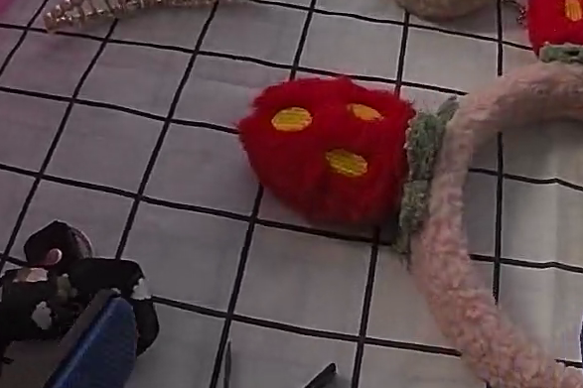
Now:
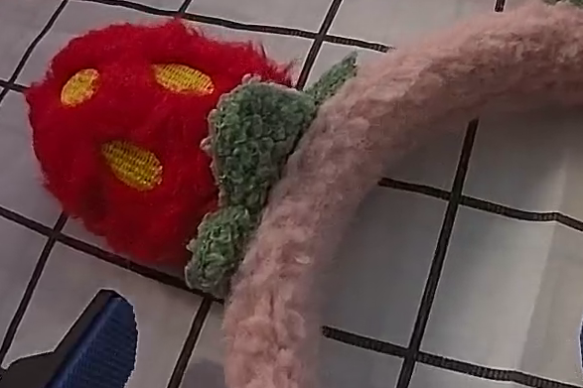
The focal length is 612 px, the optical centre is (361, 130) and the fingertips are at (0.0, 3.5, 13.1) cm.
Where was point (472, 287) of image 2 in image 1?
[521, 222]
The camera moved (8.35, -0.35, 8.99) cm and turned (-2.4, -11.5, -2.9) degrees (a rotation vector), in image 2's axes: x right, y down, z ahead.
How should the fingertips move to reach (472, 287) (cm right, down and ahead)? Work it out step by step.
In image 1: (521, 222)
Lens distortion: small
Without the rotation = (521, 222) rotated by (2.4, 11.5, 2.9) degrees = (655, 214)
Shift in x = 655 − 472 = 183 px
Pixels from centre = 655 − 361 = 294 px
Depth = (focal length × move right − pixels from centre × move ahead) ÷ shift = (612 × 8.35 − 294 × 8.99) ÷ 183 = (5110.2 − 2643.06) ÷ 183 = 2467.14 ÷ 183 = 13.5 cm
Right of the camera = (x − centre x) × depth ÷ focal length = (472 − 361) × 13.5 ÷ 612 = 2.4 cm
Down from the camera = (y − centre y) × depth ÷ focal length = (287 − 130) × 13.5 ÷ 612 = 3.5 cm
From the fingertips = (right, down, depth) − fingertips = (2.4, 3.5, 13.5) − (0.0, 3.5, 13.1) = (2.4, 0.0, 0.4) cm
Would the fingertips close on that exact spot? maybe
